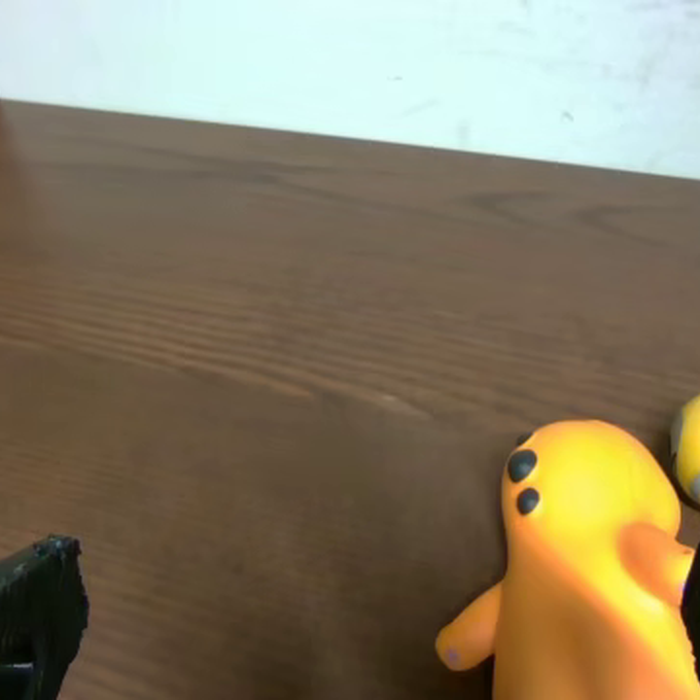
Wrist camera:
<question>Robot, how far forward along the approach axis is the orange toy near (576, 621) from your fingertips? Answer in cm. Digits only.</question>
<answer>6.3</answer>
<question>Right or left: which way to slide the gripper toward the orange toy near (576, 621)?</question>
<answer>right</answer>
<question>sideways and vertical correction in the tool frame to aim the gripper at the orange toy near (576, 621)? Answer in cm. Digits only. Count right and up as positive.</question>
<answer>6.1, -8.3</answer>
